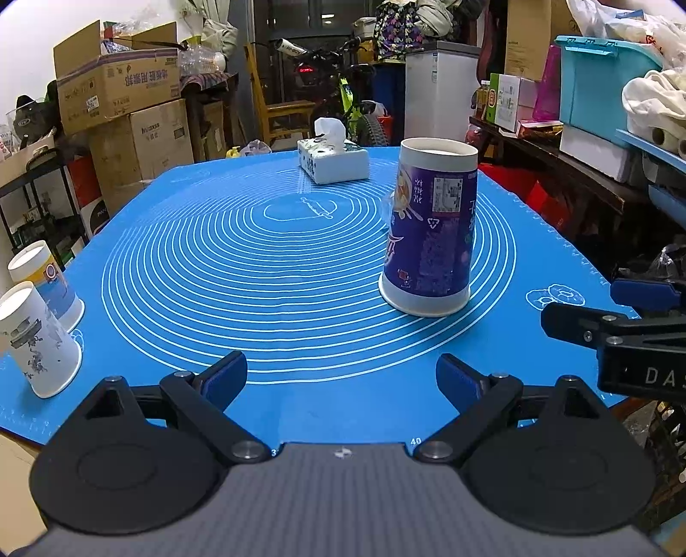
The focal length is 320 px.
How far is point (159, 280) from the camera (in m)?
0.29
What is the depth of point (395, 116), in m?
2.08
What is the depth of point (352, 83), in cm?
103.9
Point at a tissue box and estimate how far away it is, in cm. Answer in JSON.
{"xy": [333, 160], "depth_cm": 46.4}
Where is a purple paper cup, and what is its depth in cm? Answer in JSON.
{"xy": [431, 226], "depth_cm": 20.6}
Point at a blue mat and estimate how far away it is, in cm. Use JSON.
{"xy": [266, 266], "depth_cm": 30.5}
